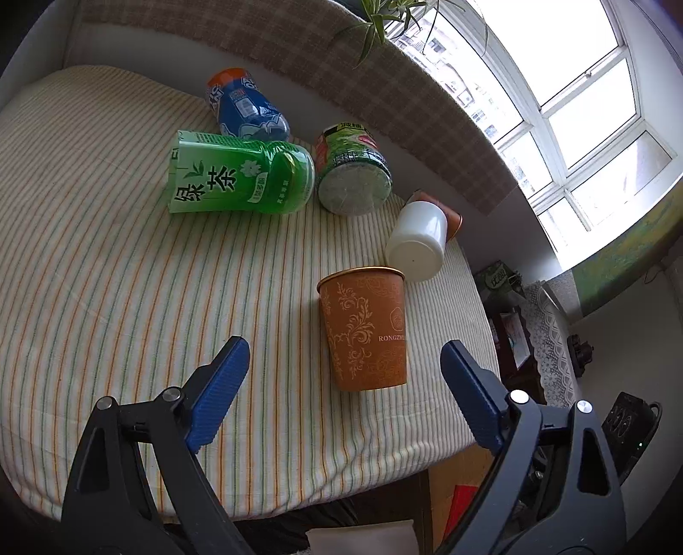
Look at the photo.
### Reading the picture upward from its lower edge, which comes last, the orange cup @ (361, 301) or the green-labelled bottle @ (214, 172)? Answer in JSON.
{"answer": "the green-labelled bottle"}

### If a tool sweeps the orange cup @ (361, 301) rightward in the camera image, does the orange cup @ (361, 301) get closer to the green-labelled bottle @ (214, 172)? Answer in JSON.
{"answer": "no"}

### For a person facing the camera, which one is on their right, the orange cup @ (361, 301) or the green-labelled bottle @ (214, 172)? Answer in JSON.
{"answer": "the green-labelled bottle"}

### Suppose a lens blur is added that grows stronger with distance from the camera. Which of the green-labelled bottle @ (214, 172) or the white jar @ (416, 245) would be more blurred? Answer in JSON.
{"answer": "the white jar"}

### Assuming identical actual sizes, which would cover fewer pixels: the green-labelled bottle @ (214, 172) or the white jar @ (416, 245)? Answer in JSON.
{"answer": "the white jar"}

